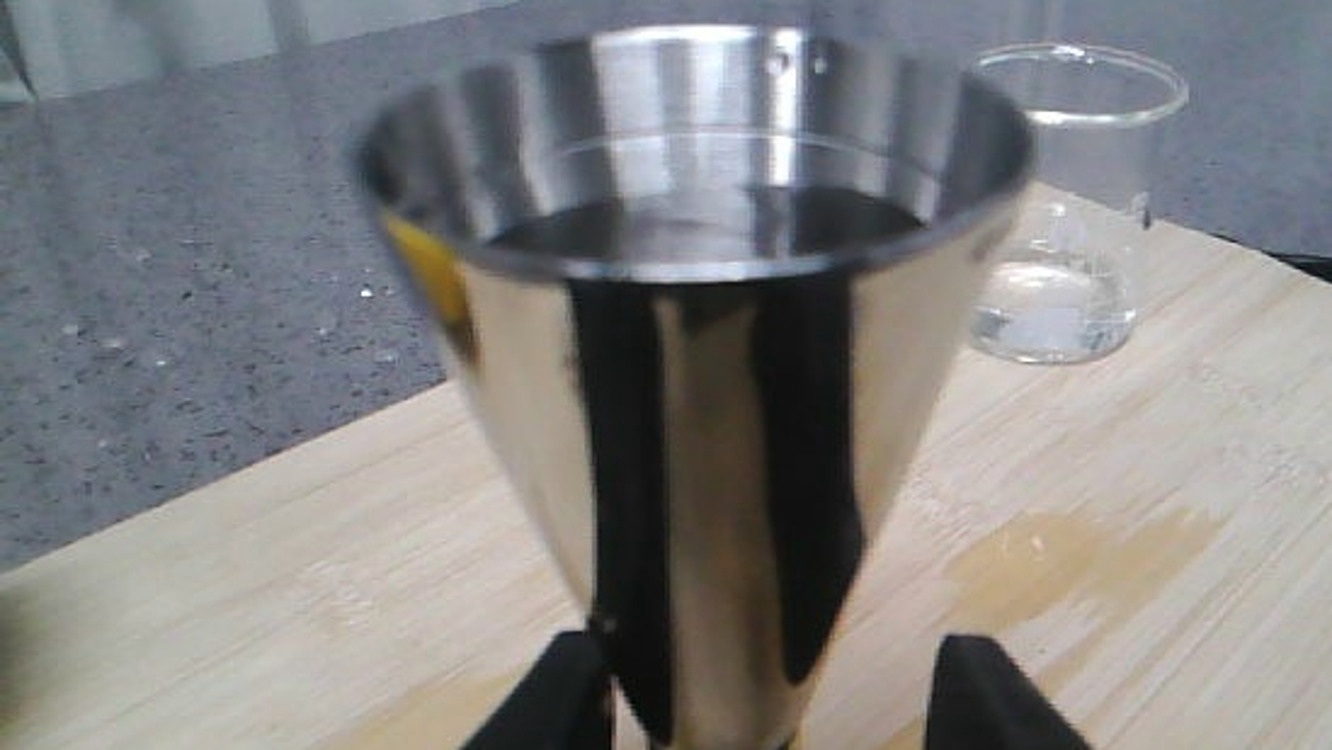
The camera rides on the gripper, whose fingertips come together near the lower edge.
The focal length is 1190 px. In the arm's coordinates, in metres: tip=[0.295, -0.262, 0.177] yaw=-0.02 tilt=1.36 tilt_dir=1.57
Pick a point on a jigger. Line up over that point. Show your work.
Jigger: pixel (704, 328)
Spot straight below the gripper: (773, 716)
Error right in the picture: about -0.003 m
Error up in the picture: about -0.024 m, ignoring height (the point only appears above the landing spot because of the viewpoint)
Picture right, in the arm's axes = (cos(yaw), sin(yaw)) = (cos(-0.02), sin(-0.02)) = (1.000, -0.020)
Picture up, in the arm's axes = (-sin(yaw), cos(yaw)) = (0.020, 1.000)
Move = error right * picture right + error up * picture up = -0.003 * (1.000, -0.020) + (-0.024) * (0.020, 1.000) = (-0.003, -0.024) m
Target = tip + move = (0.295, -0.262) + (-0.003, -0.024) = (0.292, -0.286) m
Distance to move = sqrt((-0.003)^2 + (-0.024)^2) = 0.024 m
Already lined up (within 0.02 m)? 0.024 >= 0.02, so no
